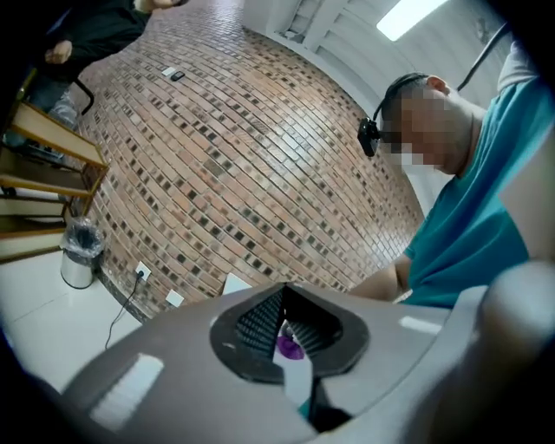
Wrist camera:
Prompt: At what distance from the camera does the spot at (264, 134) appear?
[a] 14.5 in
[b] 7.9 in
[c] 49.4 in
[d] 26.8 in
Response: d

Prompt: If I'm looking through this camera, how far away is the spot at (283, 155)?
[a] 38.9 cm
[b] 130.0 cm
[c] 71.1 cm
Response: c

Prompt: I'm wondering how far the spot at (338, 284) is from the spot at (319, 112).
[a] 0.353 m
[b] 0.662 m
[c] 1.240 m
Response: c

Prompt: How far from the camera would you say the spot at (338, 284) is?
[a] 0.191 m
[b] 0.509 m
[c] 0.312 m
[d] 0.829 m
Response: d

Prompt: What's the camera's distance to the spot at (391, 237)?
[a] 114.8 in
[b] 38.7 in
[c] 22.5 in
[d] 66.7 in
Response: b

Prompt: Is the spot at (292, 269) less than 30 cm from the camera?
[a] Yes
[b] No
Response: b

